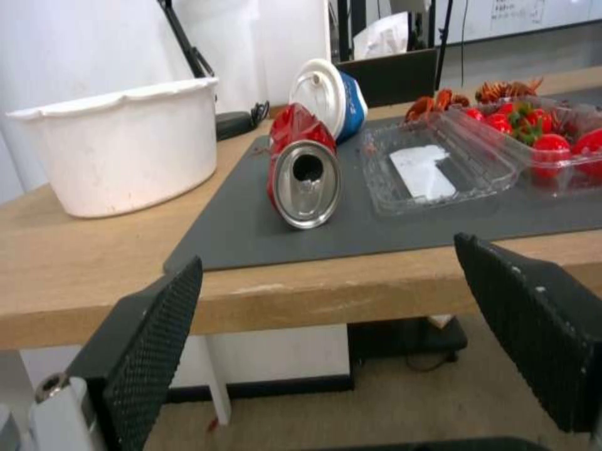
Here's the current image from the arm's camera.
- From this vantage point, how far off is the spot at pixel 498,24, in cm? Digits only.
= 223.4
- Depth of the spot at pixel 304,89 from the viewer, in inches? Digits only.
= 16.1
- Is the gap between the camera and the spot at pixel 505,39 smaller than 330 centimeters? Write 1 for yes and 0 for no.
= 1
